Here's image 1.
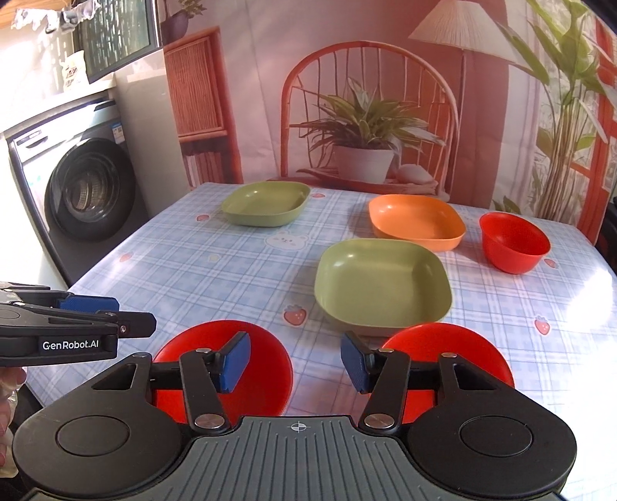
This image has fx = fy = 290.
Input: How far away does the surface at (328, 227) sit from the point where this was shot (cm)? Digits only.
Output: 45.9
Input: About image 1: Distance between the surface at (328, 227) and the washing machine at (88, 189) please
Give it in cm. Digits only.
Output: 130.9
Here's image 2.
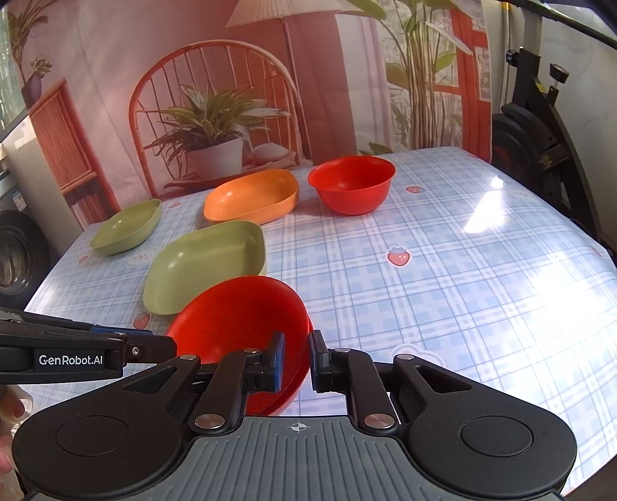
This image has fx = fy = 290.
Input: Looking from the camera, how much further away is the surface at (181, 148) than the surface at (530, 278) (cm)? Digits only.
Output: 38.9
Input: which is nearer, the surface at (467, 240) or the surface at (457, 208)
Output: surface at (467, 240)
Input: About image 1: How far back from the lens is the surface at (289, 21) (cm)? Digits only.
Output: 46.5
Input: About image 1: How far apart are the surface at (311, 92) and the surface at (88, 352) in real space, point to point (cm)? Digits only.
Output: 65.0
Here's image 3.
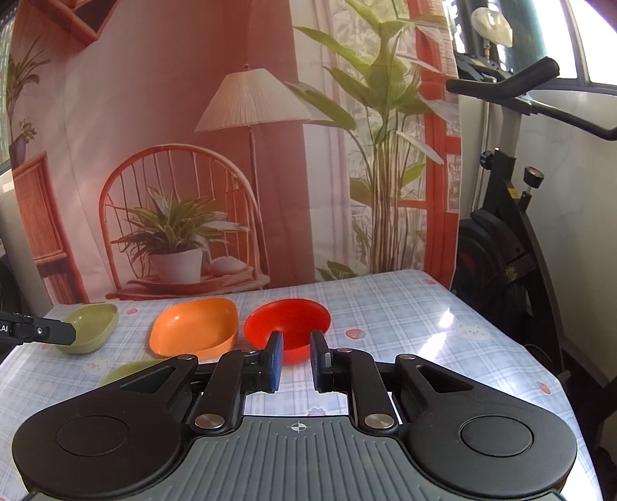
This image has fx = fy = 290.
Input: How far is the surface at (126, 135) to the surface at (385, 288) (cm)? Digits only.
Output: 65.4
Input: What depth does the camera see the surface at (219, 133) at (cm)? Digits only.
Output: 54.7
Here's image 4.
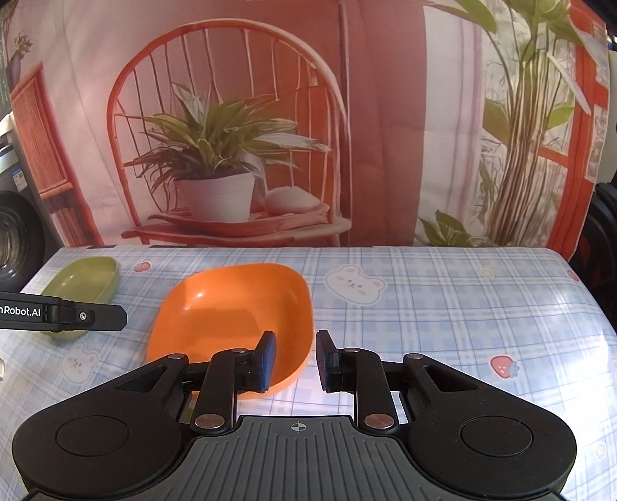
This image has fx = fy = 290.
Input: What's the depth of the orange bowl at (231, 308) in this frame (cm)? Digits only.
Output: 29.2
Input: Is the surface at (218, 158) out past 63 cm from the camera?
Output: nope
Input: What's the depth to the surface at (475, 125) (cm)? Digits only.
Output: 32.5
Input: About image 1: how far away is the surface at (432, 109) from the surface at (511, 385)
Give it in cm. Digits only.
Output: 57.3
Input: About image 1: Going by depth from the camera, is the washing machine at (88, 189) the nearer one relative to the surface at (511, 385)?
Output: nope
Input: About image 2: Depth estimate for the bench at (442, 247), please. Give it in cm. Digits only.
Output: 29.5
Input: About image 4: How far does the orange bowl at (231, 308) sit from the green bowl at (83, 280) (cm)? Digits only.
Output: 27.1
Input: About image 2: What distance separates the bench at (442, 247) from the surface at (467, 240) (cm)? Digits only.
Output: 3.7
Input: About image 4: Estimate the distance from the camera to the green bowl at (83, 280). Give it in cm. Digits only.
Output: 35.7
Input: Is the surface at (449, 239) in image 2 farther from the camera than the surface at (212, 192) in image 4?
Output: nope
